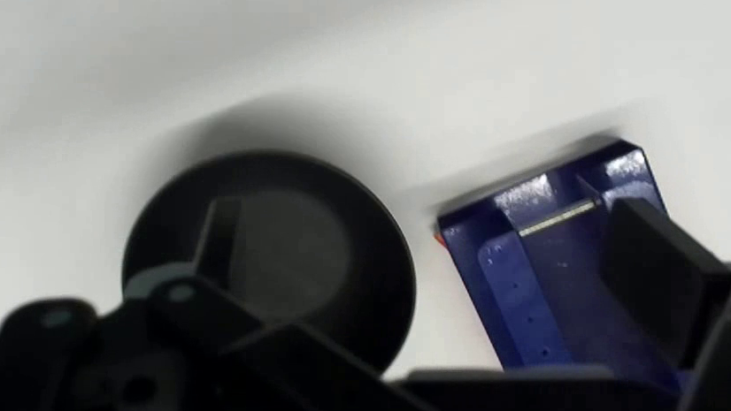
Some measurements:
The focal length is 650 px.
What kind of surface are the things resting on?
A plain white surface
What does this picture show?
A close view from a gripper's camera shows a round black dish-like object and a glossy dark blue box-like object on a white surface, with dark gripper parts along the bottom and right.
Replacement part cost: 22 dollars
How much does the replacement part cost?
22 dollars
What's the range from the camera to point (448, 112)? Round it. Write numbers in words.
forty-two centimetres
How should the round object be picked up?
Grip it gently by its rim
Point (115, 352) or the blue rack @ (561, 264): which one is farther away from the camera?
the blue rack @ (561, 264)
